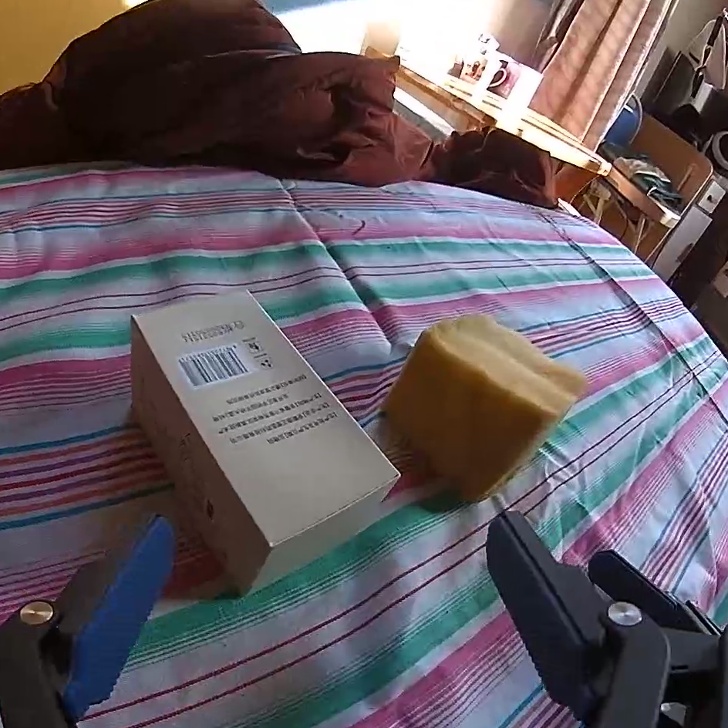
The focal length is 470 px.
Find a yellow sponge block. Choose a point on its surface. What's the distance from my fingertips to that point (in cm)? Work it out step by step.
Where the fingertips would meet: pixel (327, 507), depth: about 13.1 cm
Yellow sponge block: pixel (482, 405), depth: about 19.0 cm
Forward = object depth - fingertip depth = 19.0 - 13.1 = 5.9 cm
Right of the fingertips: about 6.4 cm
Down from the fingertips: about -2.6 cm
Distance = sqrt(forward^2 + right^2 + down^2) = sqrt(5.9^2 + 6.4^2 + (-2.6)^2) = 9.1 cm
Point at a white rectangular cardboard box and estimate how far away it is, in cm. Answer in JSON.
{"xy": [254, 432], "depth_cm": 14.3}
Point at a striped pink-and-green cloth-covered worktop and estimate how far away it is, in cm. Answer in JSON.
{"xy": [416, 694], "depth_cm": 14.3}
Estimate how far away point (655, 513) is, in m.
0.245
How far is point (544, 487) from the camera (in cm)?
23.2
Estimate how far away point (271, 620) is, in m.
0.150
